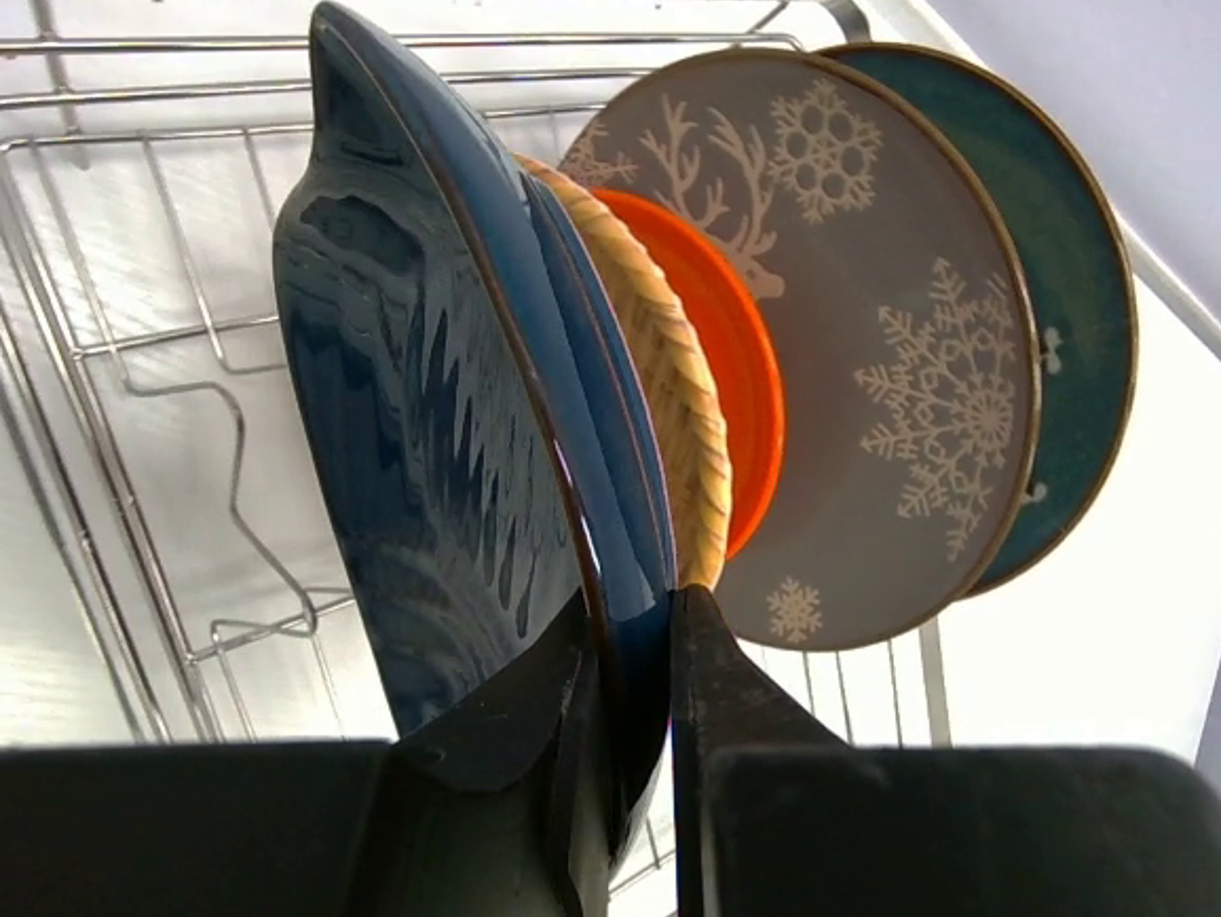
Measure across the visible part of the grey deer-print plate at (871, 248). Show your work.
True size ≈ 19.1 cm
Opposite edges: (733, 52), (934, 613)
Size in pixels = √((934 - 733)² + (613 - 52)²) = 596 px
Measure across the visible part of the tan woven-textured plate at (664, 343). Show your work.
True size ≈ 10.3 cm
Opposite edges: (587, 190), (724, 552)
Size in pixels = √((724 - 587)² + (552 - 190)²) = 387 px
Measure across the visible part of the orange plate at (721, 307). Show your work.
True size ≈ 10.4 cm
Opposite edges: (660, 207), (768, 503)
Size in pixels = √((768 - 660)² + (503 - 207)²) = 315 px
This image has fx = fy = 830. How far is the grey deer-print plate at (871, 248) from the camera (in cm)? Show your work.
Depth = focal length · true size / size in pixels = 830 · 19.1 / 596 = 26.6 cm
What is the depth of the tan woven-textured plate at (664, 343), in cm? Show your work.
Depth = focal length · true size / size in pixels = 830 · 10.3 / 387 = 22.1 cm
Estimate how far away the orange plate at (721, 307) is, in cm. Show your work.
Depth = focal length · true size / size in pixels = 830 · 10.4 / 315 = 27.4 cm
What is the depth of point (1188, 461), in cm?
76.8
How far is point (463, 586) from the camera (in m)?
0.189
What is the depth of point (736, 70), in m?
0.256
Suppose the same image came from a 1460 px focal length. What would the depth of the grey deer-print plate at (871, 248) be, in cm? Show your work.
Depth = focal length · true size / size in pixels = 1460 · 19.1 / 596 = 46.8 cm
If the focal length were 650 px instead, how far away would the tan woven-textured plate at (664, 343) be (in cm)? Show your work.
Depth = focal length · true size / size in pixels = 650 · 10.3 / 387 = 17.3 cm
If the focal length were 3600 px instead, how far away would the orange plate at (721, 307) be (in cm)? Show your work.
Depth = focal length · true size / size in pixels = 3600 · 10.4 / 315 = 118.9 cm
